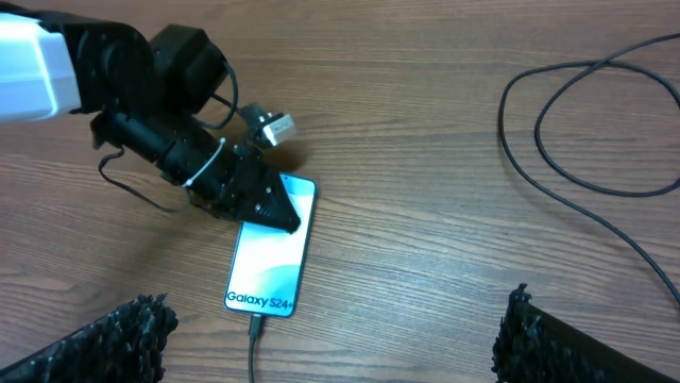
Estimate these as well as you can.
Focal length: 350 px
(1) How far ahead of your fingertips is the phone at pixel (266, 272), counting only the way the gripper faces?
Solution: 0.230 m
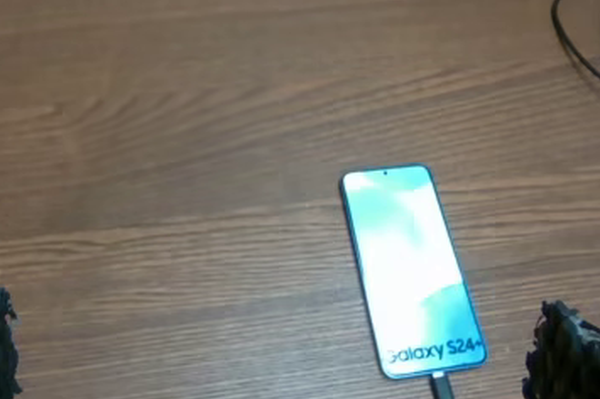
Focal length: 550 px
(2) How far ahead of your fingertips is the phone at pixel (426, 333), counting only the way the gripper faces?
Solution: 0.215 m
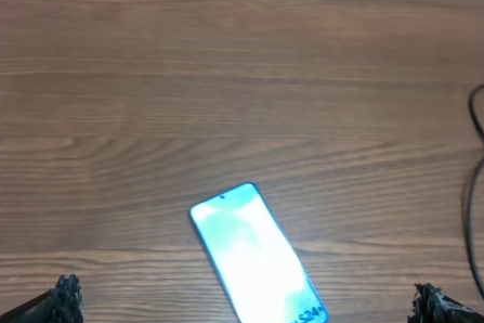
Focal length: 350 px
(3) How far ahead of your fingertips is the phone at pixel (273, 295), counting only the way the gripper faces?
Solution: 0.176 m
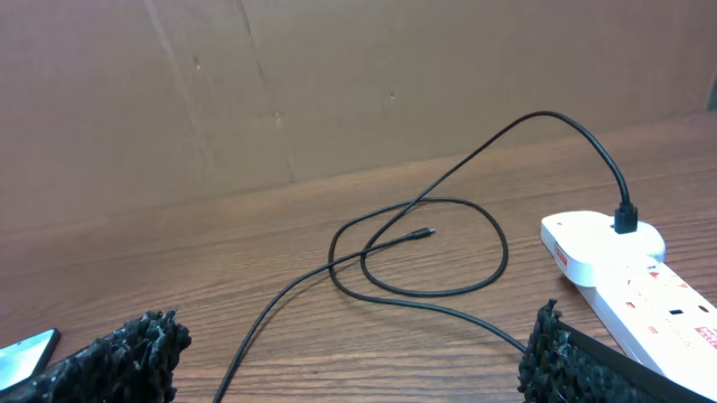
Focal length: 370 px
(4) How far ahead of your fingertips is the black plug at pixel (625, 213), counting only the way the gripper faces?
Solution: 0.169 m
